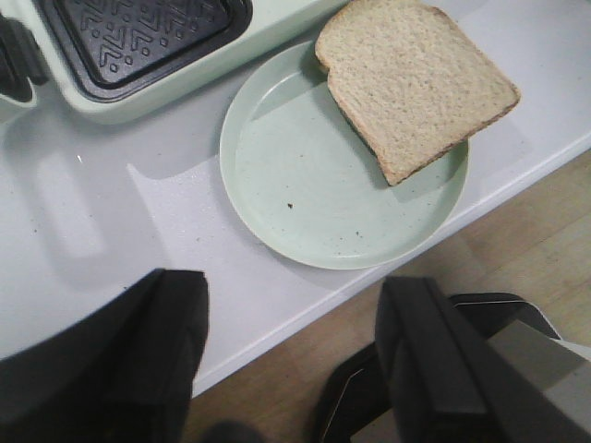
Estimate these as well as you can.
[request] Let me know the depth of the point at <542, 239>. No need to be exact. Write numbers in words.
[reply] forty-three inches
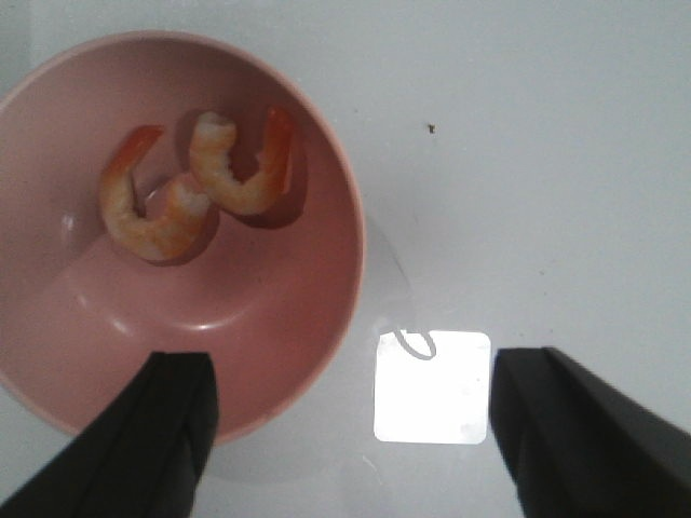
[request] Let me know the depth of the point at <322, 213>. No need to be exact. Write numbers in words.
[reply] eight inches
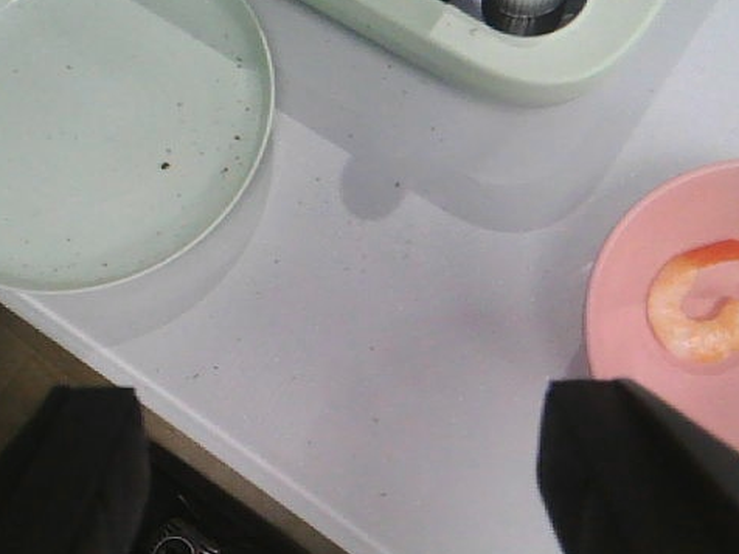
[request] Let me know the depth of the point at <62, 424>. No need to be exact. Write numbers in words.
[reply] four inches
